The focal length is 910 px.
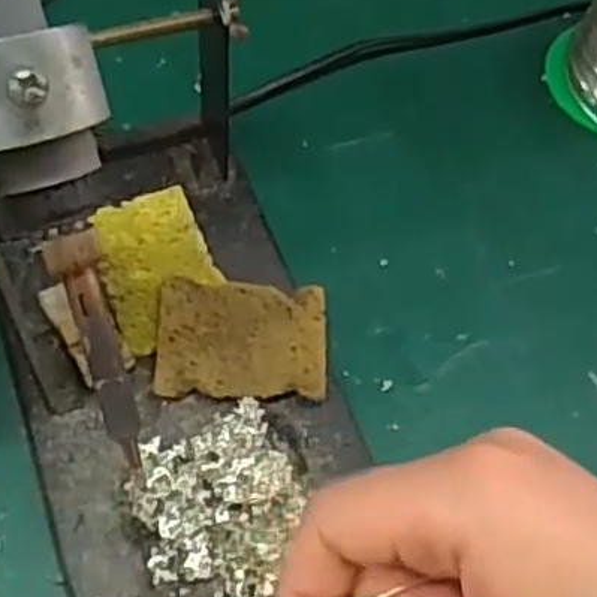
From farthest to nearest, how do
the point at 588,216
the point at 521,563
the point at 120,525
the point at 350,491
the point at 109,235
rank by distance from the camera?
the point at 588,216
the point at 109,235
the point at 120,525
the point at 350,491
the point at 521,563

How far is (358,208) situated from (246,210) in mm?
46

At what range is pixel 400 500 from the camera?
0.680ft

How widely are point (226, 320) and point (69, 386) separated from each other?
0.055 m

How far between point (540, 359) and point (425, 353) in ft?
0.138

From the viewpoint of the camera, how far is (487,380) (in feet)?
1.069

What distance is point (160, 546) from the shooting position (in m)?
0.281

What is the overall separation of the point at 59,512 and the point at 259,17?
8.93 inches

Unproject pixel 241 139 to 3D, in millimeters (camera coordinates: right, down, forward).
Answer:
(-23, -63, 359)

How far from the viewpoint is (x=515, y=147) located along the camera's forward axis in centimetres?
37.1

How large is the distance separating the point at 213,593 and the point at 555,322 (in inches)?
6.15

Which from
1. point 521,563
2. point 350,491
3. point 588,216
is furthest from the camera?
point 588,216

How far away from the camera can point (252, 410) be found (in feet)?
0.964

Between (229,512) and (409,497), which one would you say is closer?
(409,497)

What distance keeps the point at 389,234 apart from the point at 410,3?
0.126 m

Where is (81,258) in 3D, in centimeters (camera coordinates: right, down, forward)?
(-4.7, -0.9, 19.6)

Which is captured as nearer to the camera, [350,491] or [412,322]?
[350,491]

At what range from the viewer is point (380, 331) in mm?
331

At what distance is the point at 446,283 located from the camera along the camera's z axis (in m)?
0.342

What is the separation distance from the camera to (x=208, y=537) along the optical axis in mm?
281

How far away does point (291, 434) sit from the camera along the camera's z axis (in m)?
0.301

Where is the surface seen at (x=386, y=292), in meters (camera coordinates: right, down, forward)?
(0.033, -0.002, 0.339)

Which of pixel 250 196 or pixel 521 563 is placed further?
pixel 250 196
